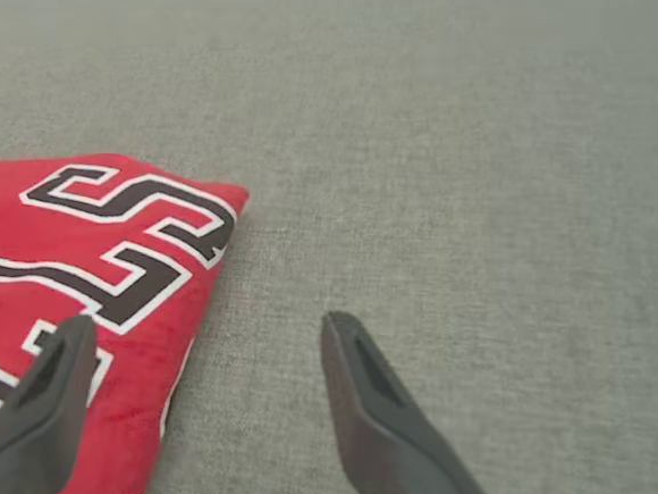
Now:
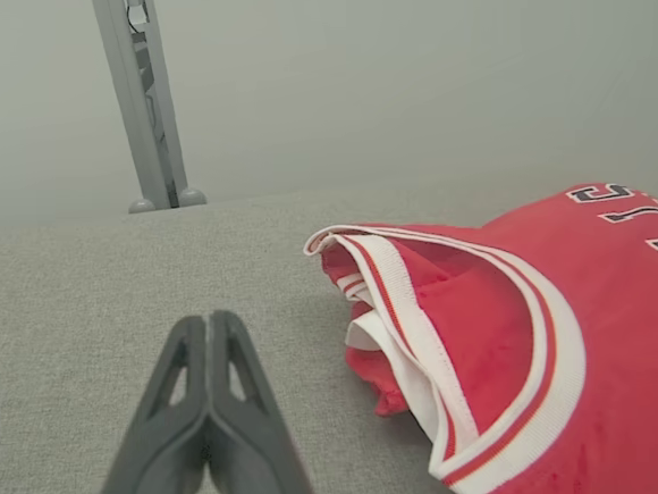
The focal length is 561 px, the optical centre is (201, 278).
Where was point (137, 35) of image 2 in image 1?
out of view
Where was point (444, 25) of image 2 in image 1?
out of view
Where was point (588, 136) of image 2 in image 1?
out of view
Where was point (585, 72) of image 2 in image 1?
out of view
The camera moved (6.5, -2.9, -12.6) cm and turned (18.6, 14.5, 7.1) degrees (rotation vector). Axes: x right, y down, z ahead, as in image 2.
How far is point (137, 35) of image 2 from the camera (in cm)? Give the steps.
Same point in image 1: out of view, so can't triangulate
Depth by eye ≈ 70.3 cm
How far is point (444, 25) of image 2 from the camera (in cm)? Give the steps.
Same point in image 1: out of view, so can't triangulate
Depth by eye ≈ 68.0 cm
